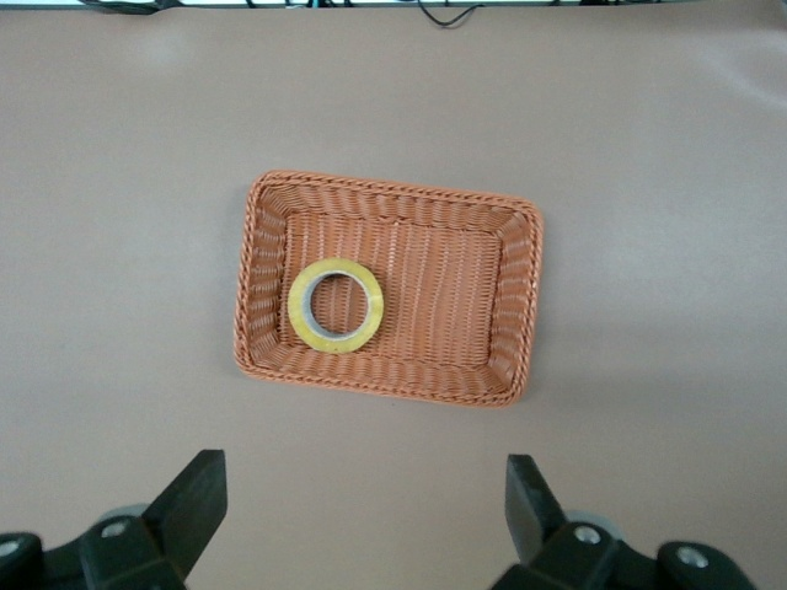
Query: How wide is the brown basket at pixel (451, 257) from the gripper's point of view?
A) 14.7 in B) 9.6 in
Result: B) 9.6 in
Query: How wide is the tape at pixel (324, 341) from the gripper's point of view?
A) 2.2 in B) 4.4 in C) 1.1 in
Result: B) 4.4 in
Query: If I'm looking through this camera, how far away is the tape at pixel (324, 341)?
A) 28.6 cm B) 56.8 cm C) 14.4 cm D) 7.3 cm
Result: B) 56.8 cm
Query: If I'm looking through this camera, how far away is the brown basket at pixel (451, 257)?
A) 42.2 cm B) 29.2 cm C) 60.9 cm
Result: C) 60.9 cm
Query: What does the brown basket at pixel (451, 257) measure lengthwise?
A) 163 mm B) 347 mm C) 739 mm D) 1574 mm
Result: B) 347 mm
